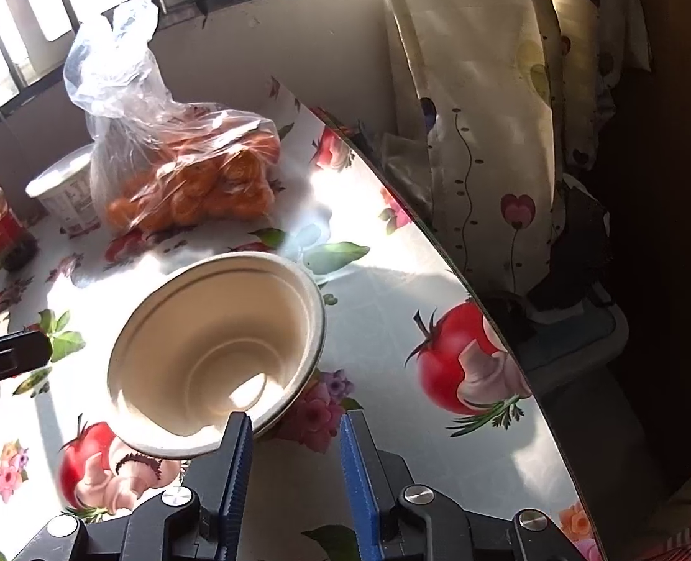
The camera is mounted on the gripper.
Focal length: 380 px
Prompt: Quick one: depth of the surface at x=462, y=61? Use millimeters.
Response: Depth: 349 millimetres.

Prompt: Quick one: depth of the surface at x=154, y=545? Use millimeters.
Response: Depth: 52 millimetres.

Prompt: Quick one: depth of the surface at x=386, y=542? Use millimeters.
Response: Depth: 65 millimetres.

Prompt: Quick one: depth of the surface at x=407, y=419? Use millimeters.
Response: Depth: 192 millimetres.

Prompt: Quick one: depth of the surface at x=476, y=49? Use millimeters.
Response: Depth: 332 millimetres.

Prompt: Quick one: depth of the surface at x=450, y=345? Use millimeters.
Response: Depth: 216 millimetres.

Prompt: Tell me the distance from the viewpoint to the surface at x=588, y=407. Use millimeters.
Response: About 721 millimetres from the camera.

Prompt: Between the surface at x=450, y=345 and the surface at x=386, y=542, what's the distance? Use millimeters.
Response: About 160 millimetres, straight-line.

